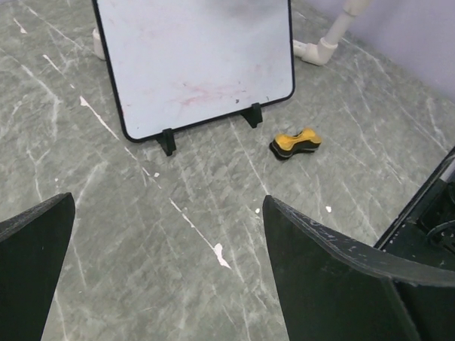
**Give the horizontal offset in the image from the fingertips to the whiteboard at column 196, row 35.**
24 mm right

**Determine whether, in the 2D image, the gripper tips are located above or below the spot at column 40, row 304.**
above

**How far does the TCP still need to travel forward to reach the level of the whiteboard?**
333 mm

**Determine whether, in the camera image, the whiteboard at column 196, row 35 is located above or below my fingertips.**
above

